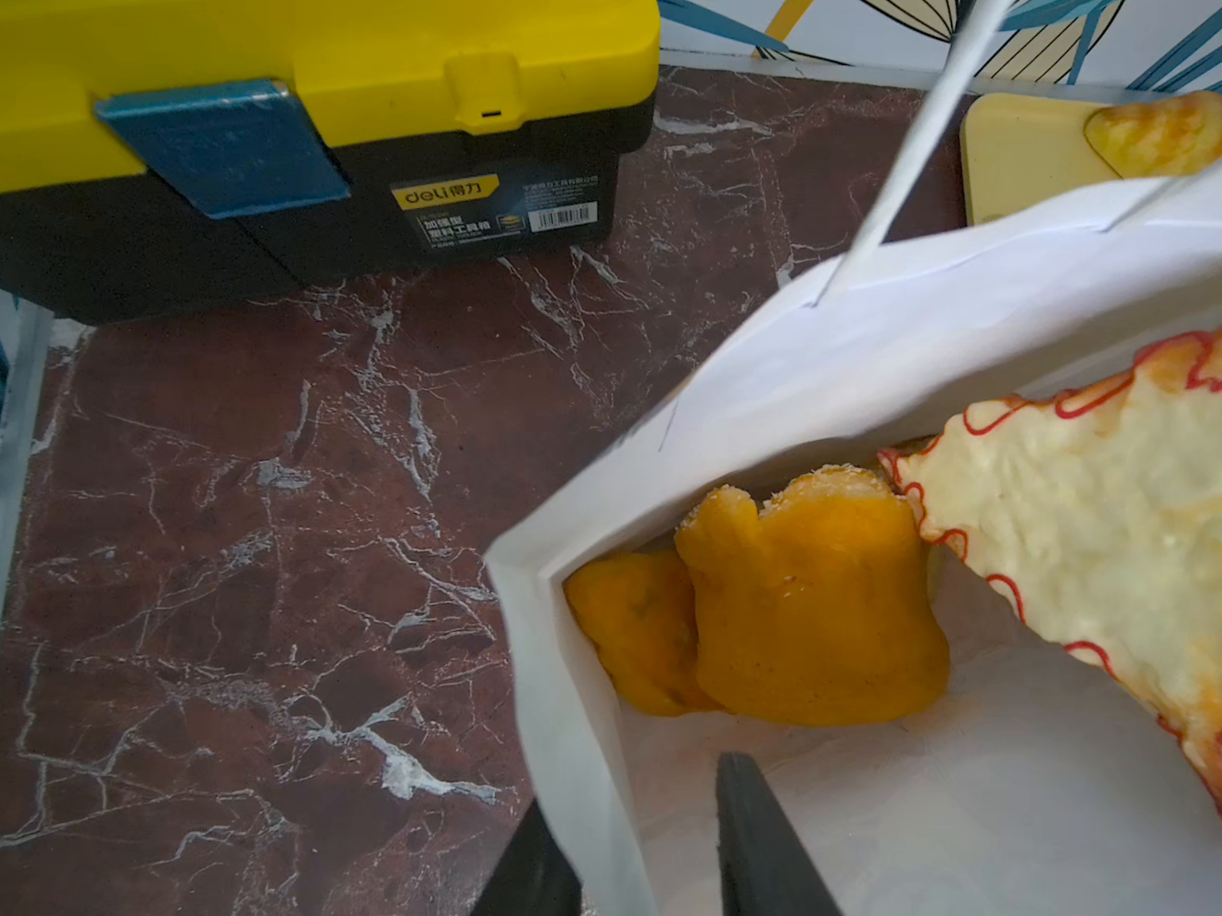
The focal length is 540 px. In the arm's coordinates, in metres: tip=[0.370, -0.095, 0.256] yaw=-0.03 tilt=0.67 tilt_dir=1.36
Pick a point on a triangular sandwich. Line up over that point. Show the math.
Triangular sandwich: pixel (1167, 535)
Where the gripper would land: (596, 639)
Gap right in the picture ≈ 0.100 m
Gap up in the picture ≈ 0.040 m
Picture right, in the arm's axes = (cos(yaw), sin(yaw)) = (cos(-0.03), sin(-0.03)) = (1.000, -0.030)
Picture up, in the arm's axes = (-sin(yaw), cos(yaw)) = (0.030, 1.000)
Move = gap right · picture right + gap up · picture up = 0.100 · (1.000, -0.030) + 0.040 · (0.030, 1.000) = (0.101, 0.037) m
Target = tip + move = (0.370, -0.095) + (0.101, 0.037) = (0.471, -0.058) m
Length of the move = √(0.101² + 0.037²) = 0.108 m
Lined up to begin with (within 0.02 m)? 0.108 ≥ 0.02, so no
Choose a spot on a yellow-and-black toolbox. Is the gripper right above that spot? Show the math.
Yellow-and-black toolbox: pixel (261, 107)
Where the gripper would land: (596, 639)
Gap right in the picture ≈ -0.135 m
Gap up in the picture ≈ 0.196 m
Picture right, in the arm's axes = (cos(yaw), sin(yaw)) = (cos(-0.03), sin(-0.03)) = (1.000, -0.030)
Picture up, in the arm's axes = (-sin(yaw), cos(yaw)) = (0.030, 1.000)
Move = gap right · picture right + gap up · picture up = -0.135 · (1.000, -0.030) + 0.196 · (0.030, 1.000) = (-0.129, 0.200) m
Target = tip + move = (0.370, -0.095) + (-0.129, 0.200) = (0.241, 0.105) m
Length of the move = √((-0.129)² + 0.200²) = 0.238 m
Lined up (within 0.02 m)? 0.238 ≥ 0.02, so no
